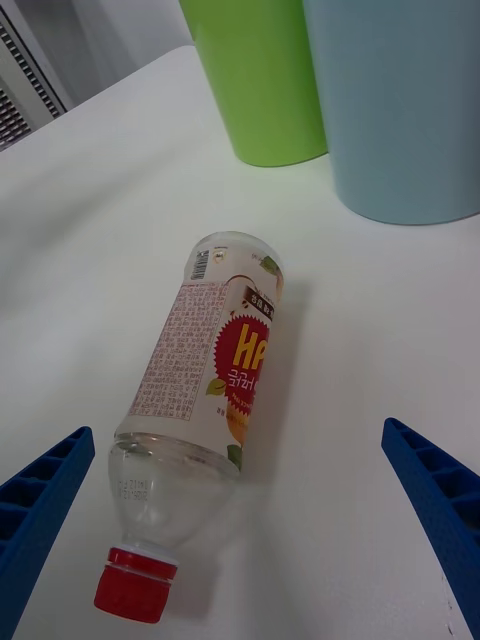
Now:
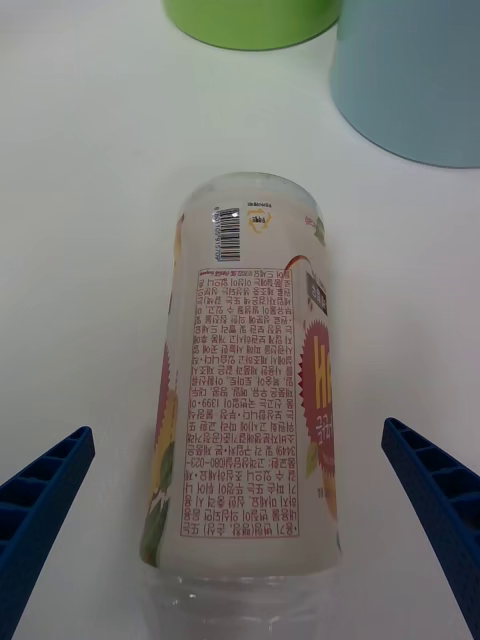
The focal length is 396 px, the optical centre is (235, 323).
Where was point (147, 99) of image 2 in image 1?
[210, 203]
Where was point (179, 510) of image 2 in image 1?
[132, 404]
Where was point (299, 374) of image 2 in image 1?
[217, 337]
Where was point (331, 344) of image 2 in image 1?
[294, 351]
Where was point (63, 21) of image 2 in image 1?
[173, 166]
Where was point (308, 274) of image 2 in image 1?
[249, 287]
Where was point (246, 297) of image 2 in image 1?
[200, 297]
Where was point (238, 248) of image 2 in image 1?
[204, 272]
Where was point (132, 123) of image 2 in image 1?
[198, 219]
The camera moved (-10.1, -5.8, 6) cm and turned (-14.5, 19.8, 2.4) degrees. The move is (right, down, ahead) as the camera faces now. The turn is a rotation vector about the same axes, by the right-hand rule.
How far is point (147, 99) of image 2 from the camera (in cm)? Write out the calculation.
In image 1: (210, 203)
Lens distortion: small
With the camera's turn undone = (210, 203) rotated by (14.5, -19.8, -2.4) degrees = (41, 67)
Shift in x = 41 − 147 = -106 px
Pixels from centre = 41 − 235 = -194 px
Depth = (focal length × move right − pixels from centre × move ahead) / shift = (396 × (-10.1) − (-194) × 6) / (-106) = (-3999.6 − (-1164)) / (-106) = -2835.6 / (-106) = 26.8 cm
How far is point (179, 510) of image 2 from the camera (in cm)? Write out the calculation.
In image 1: (132, 404)
Lens distortion: small
With the camera's turn undone = (132, 404) rotated by (14.5, -19.8, -2.4) degrees = (-30, 315)
Shift in x = -30 − 179 = -209 px
Pixels from centre = -30 − 235 = -265 px
Depth = (focal length × move right − pixels from centre × move ahead) / shift = (396 × (-10.1) − (-265) × 6) / (-209) = (-3999.6 − (-1590)) / (-209) = -2409.6 / (-209) = 11.5 cm
